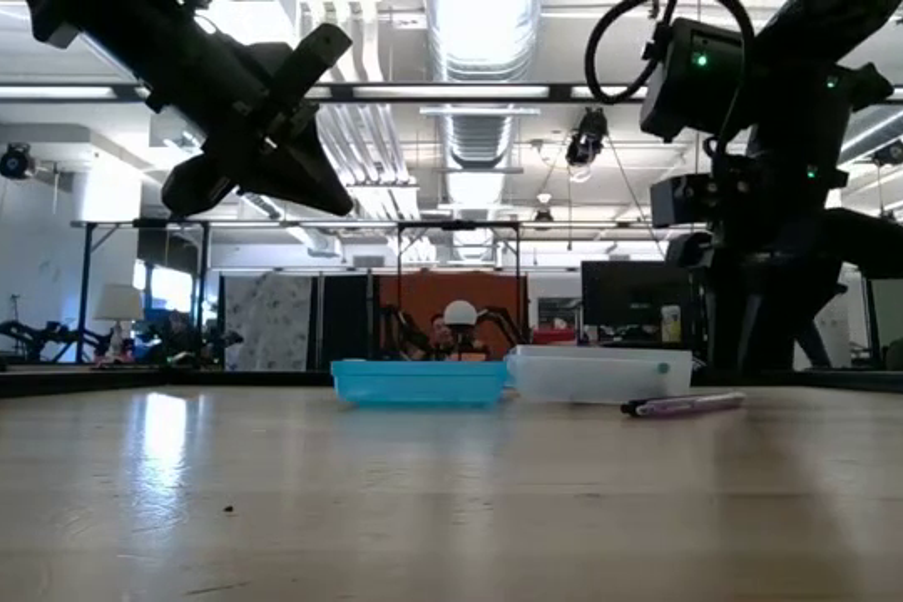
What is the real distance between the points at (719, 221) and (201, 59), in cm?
36.6
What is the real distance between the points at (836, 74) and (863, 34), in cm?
3.3
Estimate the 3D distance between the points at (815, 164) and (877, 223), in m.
0.079
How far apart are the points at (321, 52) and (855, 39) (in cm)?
34.0
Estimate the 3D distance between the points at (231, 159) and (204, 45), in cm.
7.4
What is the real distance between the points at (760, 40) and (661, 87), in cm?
7.2
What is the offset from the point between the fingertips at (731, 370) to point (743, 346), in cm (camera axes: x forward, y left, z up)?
-2.0, 0.2, 1.8
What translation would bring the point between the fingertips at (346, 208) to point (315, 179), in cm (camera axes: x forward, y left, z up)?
-3.4, 1.6, 1.5
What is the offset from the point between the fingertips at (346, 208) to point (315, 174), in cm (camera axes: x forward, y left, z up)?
-3.3, 1.6, 1.9
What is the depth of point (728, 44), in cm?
37.2
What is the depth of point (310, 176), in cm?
39.0
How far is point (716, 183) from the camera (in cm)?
32.9
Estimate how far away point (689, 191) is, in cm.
34.2
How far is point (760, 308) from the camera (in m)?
0.344
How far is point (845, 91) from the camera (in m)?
0.349
